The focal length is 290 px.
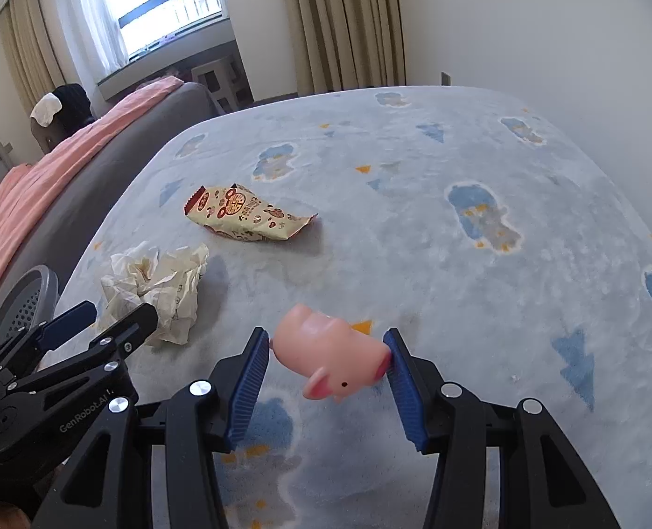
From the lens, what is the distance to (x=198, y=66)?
1567 millimetres

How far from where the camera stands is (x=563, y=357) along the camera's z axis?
12.3 cm

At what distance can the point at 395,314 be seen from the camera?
168mm

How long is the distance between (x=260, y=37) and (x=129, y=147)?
1.421 metres

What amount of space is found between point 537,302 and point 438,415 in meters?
0.137

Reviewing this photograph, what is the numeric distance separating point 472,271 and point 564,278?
78 millimetres

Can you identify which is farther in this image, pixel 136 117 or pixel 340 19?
pixel 340 19

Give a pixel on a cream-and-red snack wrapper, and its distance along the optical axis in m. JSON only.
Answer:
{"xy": [247, 217], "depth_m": 0.214}

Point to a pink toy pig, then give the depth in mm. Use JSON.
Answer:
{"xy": [330, 352], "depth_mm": 103}

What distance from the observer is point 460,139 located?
293 mm

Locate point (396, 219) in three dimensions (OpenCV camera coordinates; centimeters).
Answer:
(5.5, -3.6, 22.0)

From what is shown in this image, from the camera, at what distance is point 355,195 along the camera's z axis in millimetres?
247

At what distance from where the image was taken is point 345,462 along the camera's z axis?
11.8cm

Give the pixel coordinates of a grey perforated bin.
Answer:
(27,305)

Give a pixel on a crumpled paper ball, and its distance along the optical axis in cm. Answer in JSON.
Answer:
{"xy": [157, 286], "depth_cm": 16.8}

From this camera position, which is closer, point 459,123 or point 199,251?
point 199,251

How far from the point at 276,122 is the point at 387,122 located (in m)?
0.174

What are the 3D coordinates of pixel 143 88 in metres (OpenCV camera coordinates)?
(-0.709, -0.680, 0.784)

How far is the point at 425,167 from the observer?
0.861 feet

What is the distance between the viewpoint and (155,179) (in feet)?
1.189

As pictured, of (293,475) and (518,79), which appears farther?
(518,79)
